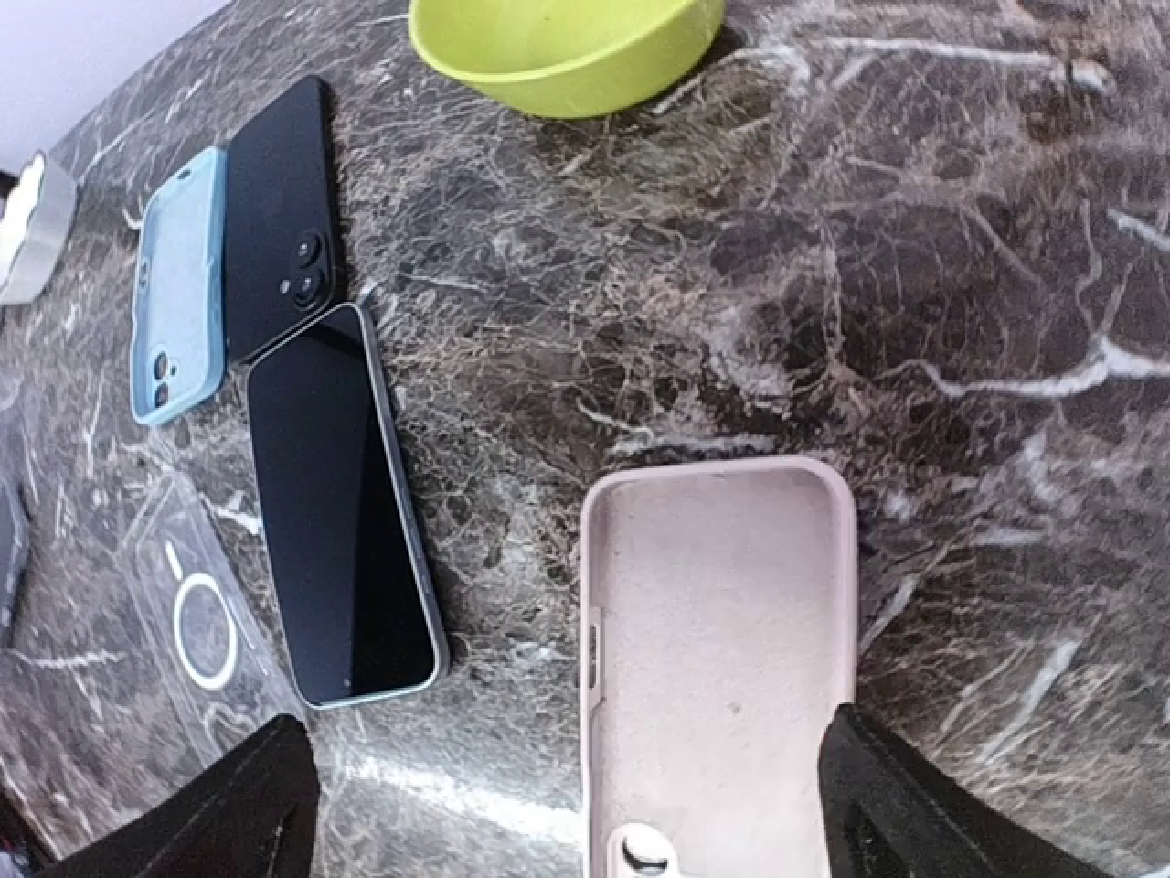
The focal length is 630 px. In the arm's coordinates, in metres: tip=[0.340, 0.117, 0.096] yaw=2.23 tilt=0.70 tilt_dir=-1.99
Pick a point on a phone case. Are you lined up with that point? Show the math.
Phone case: pixel (717, 566)
Where the gripper would land if lowered straight down: (677, 666)
Gap right in the image ≈ 0.011 m
Gap up in the image ≈ 0.029 m
Image right, in the arm's axes = (cos(yaw), sin(yaw)) = (cos(2.23), sin(2.23)) = (-0.612, 0.790)
Image up, in the arm's axes = (-sin(yaw), cos(yaw)) = (-0.790, -0.612)
Move = gap right * image right + gap up * image up = 0.011 * (-0.612, 0.790) + 0.029 * (-0.790, -0.612) = (-0.030, -0.009) m
Target = tip + move = (0.340, 0.117) + (-0.030, -0.009) = (0.310, 0.108) m
Distance to move = sqrt((-0.030)^2 + (-0.009)^2) = 0.031 m
Lined up (within 0.02 m)? 0.031 >= 0.02, so no
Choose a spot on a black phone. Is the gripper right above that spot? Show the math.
Black phone: pixel (355, 595)
Where the gripper would land if lowered straight down: (677, 666)
Gap right in the image ≈ -0.111 m
Gap up in the image ≈ 0.017 m
Image right, in the arm's axes = (cos(yaw), sin(yaw)) = (cos(2.23), sin(2.23)) = (-0.612, 0.790)
Image up, in the arm's axes = (-sin(yaw), cos(yaw)) = (-0.790, -0.612)
Move = gap right * image right + gap up * image up = -0.111 * (-0.612, 0.790) + 0.017 * (-0.790, -0.612) = (0.055, -0.098) m
Target = tip + move = (0.340, 0.117) + (0.055, -0.098) = (0.395, 0.019) m
Distance to move = sqrt(0.055^2 + (-0.098)^2) = 0.112 m
Lined up (within 0.02 m)? 0.112 >= 0.02, so no
